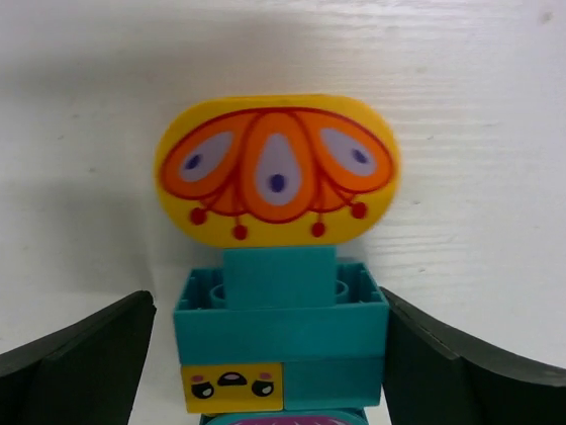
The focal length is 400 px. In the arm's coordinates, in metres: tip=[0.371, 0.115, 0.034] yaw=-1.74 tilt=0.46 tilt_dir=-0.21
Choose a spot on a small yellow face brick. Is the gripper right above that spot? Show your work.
Small yellow face brick: pixel (231, 387)
Going straight down, the gripper lands at: (259, 297)
Offset right in the image ≈ -0.009 m
Offset up in the image ≈ -0.014 m
Image right, in the arm's axes = (cos(yaw), sin(yaw)) = (cos(-1.74), sin(-1.74)) = (-0.168, -0.986)
Image up, in the arm's axes = (-sin(yaw), cos(yaw)) = (0.986, -0.168)
Move = offset right × image right + offset up × image up = -0.009 × (-0.168, -0.986) + (-0.014) × (0.986, -0.168) = (-0.012, 0.011) m
Target = tip + move = (0.371, 0.115) + (-0.012, 0.011) = (0.359, 0.126) m
Distance to move = √((-0.012)² + 0.011²) = 0.016 m
Lined up (within 0.02 m)? 0.016 < 0.02, so yes
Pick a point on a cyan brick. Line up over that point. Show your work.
Cyan brick: pixel (282, 325)
Going straight down, the gripper lands at: (259, 297)
Offset right in the image ≈ 0.008 m
Offset up in the image ≈ 0.009 m (measured parallel to the ground, though from here the point appears below the landing spot)
Image right, in the arm's axes = (cos(yaw), sin(yaw)) = (cos(-1.74), sin(-1.74)) = (-0.168, -0.986)
Image up, in the arm's axes = (-sin(yaw), cos(yaw)) = (0.986, -0.168)
Move = offset right × image right + offset up × image up = 0.008 × (-0.168, -0.986) + 0.009 × (0.986, -0.168) = (0.008, -0.009) m
Target = tip + move = (0.371, 0.115) + (0.008, -0.009) = (0.379, 0.106) m
Distance to move = √(0.008² + (-0.009)²) = 0.012 m
Already lined up (within 0.02 m)? 0.012 < 0.02, so yes
